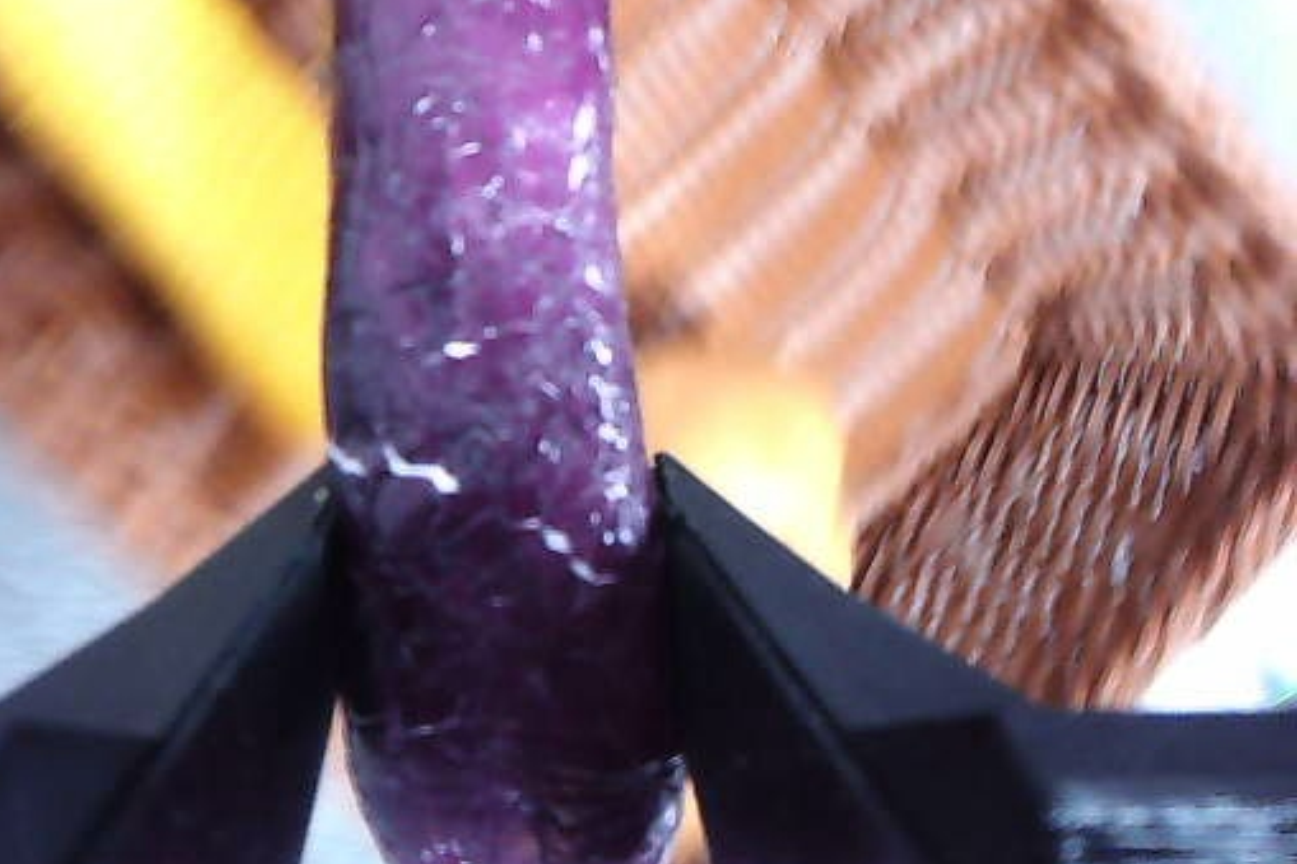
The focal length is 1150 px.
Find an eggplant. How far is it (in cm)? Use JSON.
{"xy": [482, 289], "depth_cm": 10.2}
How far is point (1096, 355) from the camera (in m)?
0.298
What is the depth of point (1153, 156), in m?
0.259
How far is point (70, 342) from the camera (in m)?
0.242
